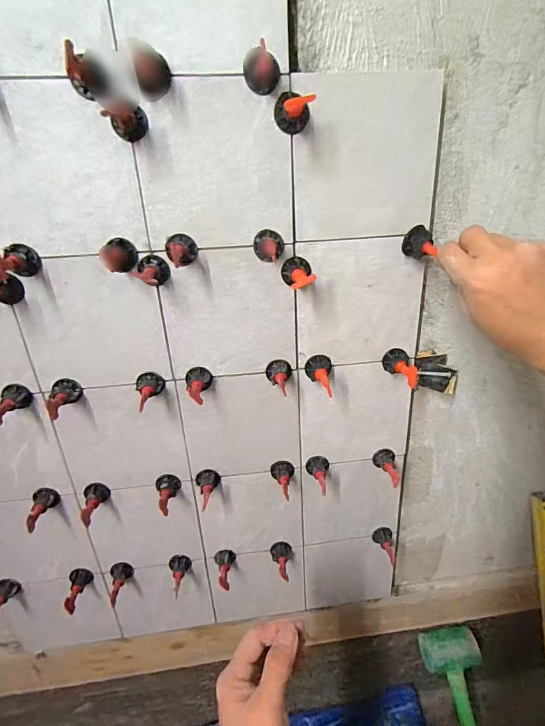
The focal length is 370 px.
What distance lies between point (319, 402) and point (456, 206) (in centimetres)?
28.1

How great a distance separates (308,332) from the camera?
43.4 centimetres

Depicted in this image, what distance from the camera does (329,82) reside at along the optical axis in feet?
1.09

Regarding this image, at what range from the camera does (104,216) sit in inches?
14.25

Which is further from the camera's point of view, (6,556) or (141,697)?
(141,697)

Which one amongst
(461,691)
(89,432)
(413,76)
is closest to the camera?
(413,76)

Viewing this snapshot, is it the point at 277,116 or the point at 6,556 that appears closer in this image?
the point at 277,116

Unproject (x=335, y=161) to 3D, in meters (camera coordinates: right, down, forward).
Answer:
(0.064, -0.203, 0.364)

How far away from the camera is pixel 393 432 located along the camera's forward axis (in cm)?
50.6

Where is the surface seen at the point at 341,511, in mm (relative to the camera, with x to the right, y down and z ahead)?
(103, 220, 551)

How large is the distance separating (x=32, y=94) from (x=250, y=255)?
232mm

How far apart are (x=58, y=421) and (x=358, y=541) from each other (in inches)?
18.44

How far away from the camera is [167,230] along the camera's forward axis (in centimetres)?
37.2

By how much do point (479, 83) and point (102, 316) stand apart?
46.2cm

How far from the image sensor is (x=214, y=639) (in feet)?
2.07

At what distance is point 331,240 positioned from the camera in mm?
395

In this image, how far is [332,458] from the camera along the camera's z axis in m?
0.51

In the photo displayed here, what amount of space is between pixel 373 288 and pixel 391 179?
4.53 inches

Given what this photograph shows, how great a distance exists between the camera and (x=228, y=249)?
0.39 metres

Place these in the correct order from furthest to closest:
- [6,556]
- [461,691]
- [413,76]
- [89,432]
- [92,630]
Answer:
1. [461,691]
2. [92,630]
3. [6,556]
4. [89,432]
5. [413,76]

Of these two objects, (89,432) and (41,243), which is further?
(89,432)

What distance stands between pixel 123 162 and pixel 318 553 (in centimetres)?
58.5

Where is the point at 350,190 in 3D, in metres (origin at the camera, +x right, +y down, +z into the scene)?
(0.082, -0.180, 0.379)
